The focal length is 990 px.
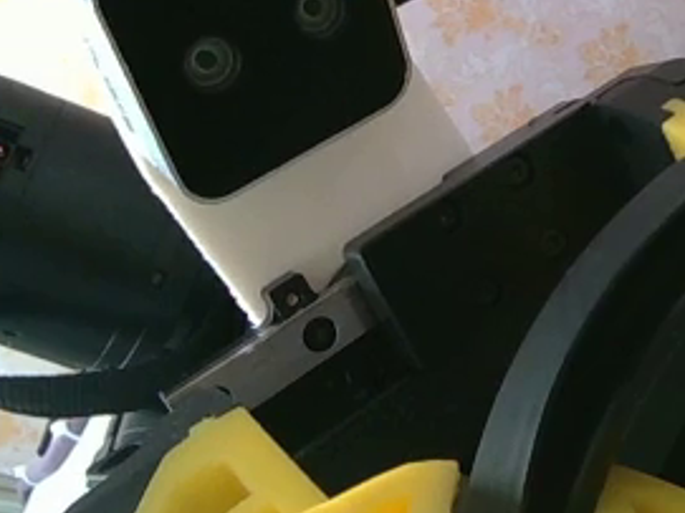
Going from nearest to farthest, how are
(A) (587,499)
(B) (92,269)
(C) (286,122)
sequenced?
(A) (587,499) → (C) (286,122) → (B) (92,269)

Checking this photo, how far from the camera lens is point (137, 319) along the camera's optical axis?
0.23 m

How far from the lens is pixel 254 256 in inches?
6.63

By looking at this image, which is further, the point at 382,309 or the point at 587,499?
the point at 382,309

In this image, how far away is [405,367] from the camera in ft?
0.57

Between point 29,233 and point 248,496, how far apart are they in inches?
4.28

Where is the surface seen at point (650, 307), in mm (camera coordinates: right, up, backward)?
(25, -4, -77)

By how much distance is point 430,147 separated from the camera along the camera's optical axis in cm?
17.4

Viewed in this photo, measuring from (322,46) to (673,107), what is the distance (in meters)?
0.06

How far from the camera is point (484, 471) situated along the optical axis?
0.08m

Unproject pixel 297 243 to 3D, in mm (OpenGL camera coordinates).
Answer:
(-7, 2, -170)

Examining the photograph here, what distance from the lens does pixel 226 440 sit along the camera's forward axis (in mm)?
133

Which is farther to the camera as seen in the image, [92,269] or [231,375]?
[92,269]

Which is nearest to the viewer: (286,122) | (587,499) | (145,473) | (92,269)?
(587,499)

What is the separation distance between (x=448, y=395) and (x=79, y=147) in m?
0.10

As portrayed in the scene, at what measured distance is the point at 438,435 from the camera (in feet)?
0.56

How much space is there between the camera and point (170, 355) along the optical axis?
228 mm

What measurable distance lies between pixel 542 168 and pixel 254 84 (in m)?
0.05

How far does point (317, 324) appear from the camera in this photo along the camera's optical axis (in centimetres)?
17.0

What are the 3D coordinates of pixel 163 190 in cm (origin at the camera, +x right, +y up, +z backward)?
(-2.7, 1.1, -16.2)

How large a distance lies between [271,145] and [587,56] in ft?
2.05

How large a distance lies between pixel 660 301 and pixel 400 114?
9.6 centimetres

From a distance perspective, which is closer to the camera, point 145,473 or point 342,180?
point 145,473
